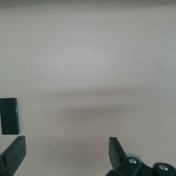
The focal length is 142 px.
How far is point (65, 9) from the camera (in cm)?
54.0
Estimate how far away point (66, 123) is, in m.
0.59
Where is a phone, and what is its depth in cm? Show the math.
Position in the image: (9, 116)
Edges: (7, 98), (10, 134)
Size in pixels = √((10 - 7)² + (134 - 98)²) = 36 px
True size ≈ 15.5 cm
Distance from the camera = focal length × true size / size in pixels = 142 × 15.5 / 36 = 61.1 cm
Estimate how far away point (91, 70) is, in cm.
56.3
